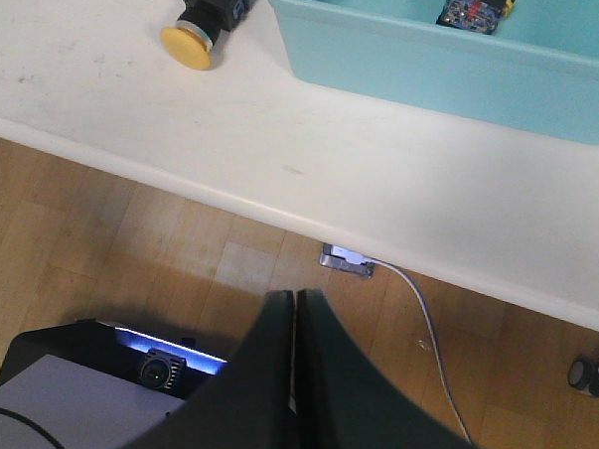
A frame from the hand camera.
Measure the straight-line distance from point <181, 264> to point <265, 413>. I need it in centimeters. 113.2 cm
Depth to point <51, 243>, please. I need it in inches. 46.4 in
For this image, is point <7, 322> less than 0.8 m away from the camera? no
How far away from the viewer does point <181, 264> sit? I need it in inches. 45.7 in
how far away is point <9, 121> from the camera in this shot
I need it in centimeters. 35.5 cm
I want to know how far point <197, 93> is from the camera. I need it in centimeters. 35.5 cm
